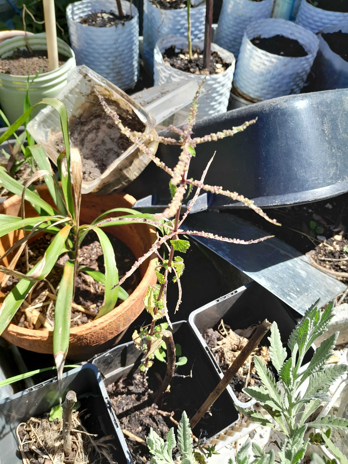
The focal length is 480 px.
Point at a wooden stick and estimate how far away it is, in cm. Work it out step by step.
Pixel: (231, 371)
Opposite edges: (190, 427), (268, 322)
Size in the image = sqrt((268 - 190)^2 + (427 - 322)^2) = 131 px
Actual size: about 12.5 cm
Distance from the camera = focal length * actual size / size in the image = 480 * 12.5 / 131 = 45.8 cm
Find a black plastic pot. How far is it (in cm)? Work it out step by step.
Pixel: (193, 384)
Opposite edges: (115, 347), (237, 414)
Size in the image = sqrt((237 - 115)^2 + (414 - 347)^2) = 139 px
Actual size: about 16.9 cm
Distance from the camera = focal length * actual size / size in the image = 480 * 16.9 / 139 = 58.4 cm
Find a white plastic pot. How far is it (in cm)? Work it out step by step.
Pixel: (212, 82)
Opposite edges: (156, 47), (228, 99)
Size in the image = sqrt((228 - 156)^2 + (99 - 47)^2) = 89 px
Actual size: about 15.0 cm
Distance from the camera = focal length * actual size / size in the image = 480 * 15.0 / 89 = 80.9 cm
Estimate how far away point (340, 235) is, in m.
0.77
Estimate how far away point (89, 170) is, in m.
0.67
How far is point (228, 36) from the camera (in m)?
0.99
